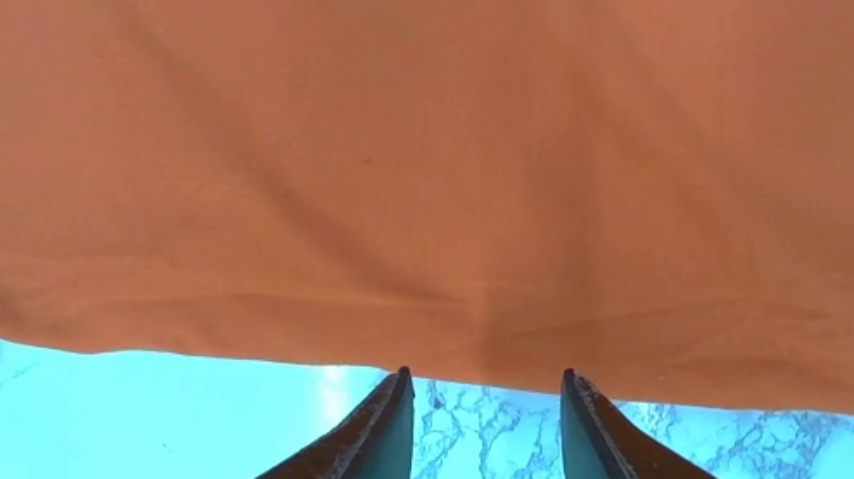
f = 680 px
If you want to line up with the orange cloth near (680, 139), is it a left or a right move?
right
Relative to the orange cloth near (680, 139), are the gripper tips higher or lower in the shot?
lower
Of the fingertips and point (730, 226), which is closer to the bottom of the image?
the fingertips
